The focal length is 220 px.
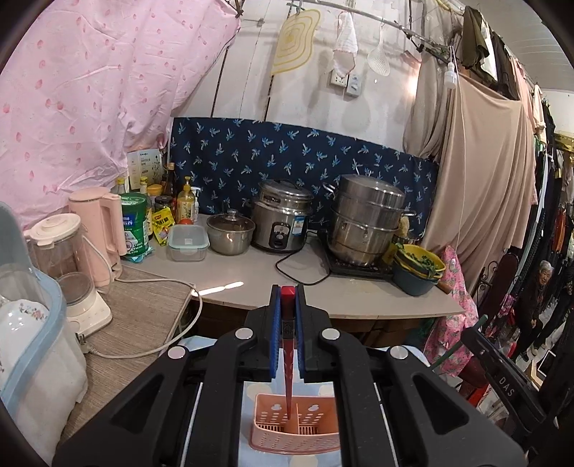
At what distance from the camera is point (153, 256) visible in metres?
0.674

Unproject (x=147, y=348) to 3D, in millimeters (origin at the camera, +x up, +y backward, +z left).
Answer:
(-230, -329, 277)

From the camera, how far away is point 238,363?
6.4cm

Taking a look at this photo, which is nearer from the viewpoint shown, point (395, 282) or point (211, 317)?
point (211, 317)

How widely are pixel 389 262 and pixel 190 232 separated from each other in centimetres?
82.6

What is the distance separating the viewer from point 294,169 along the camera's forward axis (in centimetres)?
102.8

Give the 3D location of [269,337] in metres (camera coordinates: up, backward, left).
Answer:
(-0.041, -0.078, 0.007)

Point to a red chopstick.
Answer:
(288, 363)

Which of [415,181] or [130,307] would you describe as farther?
[415,181]

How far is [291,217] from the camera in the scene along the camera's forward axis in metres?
0.828

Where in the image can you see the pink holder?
(295, 437)

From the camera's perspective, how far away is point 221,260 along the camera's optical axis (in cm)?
75.4

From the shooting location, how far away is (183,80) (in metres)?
0.751

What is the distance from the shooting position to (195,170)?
40.76 inches

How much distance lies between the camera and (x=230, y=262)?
0.759 meters

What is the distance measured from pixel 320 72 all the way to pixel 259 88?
0.338 metres

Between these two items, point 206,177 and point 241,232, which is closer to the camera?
point 241,232

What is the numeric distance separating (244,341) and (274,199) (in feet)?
2.499

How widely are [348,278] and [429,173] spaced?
0.785m
